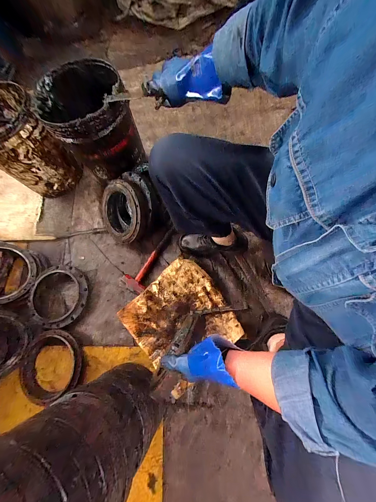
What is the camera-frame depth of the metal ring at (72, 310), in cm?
77.7
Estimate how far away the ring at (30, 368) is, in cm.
70.5
